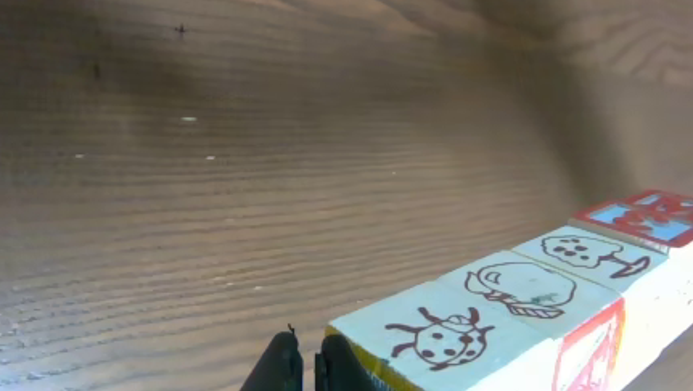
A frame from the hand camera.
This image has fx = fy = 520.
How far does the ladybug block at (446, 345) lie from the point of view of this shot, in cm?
roughly 10 centimetres
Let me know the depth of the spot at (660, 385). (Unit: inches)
roughly 21 inches
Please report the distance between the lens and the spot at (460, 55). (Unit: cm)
roughly 33 centimetres
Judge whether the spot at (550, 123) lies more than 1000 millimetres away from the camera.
no
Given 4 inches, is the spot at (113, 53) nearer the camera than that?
no
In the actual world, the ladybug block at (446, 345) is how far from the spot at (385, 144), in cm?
roughly 19 centimetres
